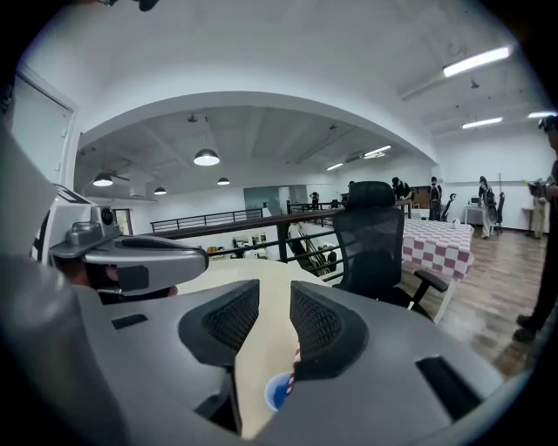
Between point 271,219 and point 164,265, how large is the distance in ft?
3.42

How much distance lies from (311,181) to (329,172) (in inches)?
44.94

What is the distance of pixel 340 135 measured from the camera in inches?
154.04

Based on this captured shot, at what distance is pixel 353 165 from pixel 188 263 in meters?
6.96

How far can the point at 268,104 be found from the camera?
3.578 ft

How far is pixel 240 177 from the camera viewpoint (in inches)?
219.13

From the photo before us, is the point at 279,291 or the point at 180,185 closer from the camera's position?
the point at 279,291

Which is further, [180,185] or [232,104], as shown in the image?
[180,185]

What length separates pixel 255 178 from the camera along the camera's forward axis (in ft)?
18.82

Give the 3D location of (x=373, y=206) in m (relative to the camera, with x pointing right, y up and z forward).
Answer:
(0.640, 0.093, 0.773)

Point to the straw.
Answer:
(297, 353)

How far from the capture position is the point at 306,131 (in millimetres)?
3869

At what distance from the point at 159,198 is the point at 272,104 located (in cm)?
639.2

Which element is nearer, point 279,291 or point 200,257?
point 200,257

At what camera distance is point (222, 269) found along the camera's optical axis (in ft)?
2.37

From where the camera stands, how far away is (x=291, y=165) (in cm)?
601.8

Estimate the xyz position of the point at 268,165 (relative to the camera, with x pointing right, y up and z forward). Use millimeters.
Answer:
(-476, 2473, 5776)

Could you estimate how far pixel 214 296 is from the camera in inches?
2.54

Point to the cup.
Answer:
(277, 391)
